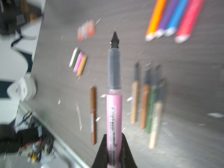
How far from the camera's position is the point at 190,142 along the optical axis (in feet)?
0.485

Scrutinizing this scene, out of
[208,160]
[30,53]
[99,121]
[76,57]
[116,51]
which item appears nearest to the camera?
[116,51]

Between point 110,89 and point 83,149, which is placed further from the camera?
point 83,149

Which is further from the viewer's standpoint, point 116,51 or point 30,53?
point 30,53

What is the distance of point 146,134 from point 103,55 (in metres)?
0.208

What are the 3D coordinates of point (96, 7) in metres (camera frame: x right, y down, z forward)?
(-0.048, -0.227, 0.302)

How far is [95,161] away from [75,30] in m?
0.389

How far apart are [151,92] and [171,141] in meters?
0.086

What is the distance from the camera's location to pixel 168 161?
0.160m

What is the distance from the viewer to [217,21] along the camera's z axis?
0.482 ft

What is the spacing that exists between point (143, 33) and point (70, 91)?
0.907 ft

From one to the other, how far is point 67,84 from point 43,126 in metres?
0.204

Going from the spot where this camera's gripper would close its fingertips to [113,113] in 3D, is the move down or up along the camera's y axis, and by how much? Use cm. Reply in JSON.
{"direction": "up", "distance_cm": 2.9}

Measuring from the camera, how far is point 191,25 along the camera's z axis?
15.5 centimetres

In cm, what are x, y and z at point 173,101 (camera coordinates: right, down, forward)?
(11.1, 2.9, 16.6)

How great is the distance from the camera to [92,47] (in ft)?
0.954

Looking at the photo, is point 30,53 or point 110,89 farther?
point 30,53

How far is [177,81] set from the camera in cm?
16.6

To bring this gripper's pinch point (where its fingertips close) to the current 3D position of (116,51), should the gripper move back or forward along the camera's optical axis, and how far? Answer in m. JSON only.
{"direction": "back", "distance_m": 0.023}

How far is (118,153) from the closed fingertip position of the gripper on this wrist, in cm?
2.3

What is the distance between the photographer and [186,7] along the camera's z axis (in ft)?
0.527

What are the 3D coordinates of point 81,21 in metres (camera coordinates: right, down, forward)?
(-0.108, -0.207, 0.337)

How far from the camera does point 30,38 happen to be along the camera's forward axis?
54.4cm

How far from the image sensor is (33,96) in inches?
18.22

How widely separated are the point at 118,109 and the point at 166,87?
0.456 feet

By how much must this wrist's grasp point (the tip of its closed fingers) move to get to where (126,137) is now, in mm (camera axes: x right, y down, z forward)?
(31, 59, 110)

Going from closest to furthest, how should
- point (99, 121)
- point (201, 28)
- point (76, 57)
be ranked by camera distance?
point (201, 28) < point (99, 121) < point (76, 57)
